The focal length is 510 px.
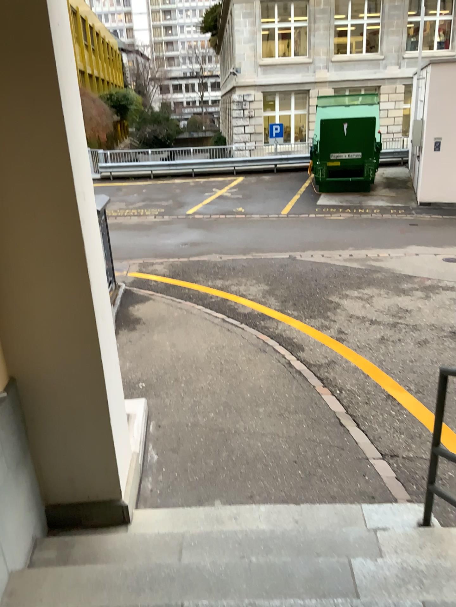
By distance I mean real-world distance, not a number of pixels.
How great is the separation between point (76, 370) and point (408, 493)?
215 cm

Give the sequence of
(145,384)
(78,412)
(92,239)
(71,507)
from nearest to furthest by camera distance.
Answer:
(92,239) → (78,412) → (71,507) → (145,384)

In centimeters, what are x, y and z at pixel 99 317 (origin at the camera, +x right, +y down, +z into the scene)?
(-63, 10, 253)

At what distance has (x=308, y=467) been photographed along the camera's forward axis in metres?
3.38

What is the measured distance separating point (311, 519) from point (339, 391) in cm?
172

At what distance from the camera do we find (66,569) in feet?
7.43

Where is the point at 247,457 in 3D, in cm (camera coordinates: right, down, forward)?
(14, 111, 350)

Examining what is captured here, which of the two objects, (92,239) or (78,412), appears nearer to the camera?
(92,239)

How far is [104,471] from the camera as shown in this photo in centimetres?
283

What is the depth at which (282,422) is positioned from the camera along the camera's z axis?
392cm

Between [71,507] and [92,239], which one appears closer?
[92,239]

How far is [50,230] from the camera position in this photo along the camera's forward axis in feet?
7.63

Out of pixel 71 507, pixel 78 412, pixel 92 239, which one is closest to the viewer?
pixel 92 239

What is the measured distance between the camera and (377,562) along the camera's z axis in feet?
7.44

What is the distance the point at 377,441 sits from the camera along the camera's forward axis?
3.63 meters

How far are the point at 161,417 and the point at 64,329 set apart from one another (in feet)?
5.81

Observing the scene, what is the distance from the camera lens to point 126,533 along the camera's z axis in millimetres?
2611

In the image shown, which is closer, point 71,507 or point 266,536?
point 266,536

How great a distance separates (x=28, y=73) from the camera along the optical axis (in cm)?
209

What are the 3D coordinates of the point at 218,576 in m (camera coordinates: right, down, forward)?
(-0.04, 1.20, 2.17)

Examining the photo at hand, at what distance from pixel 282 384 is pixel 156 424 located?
1181 millimetres

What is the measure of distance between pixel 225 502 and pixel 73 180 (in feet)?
6.54

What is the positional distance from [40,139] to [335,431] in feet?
9.23
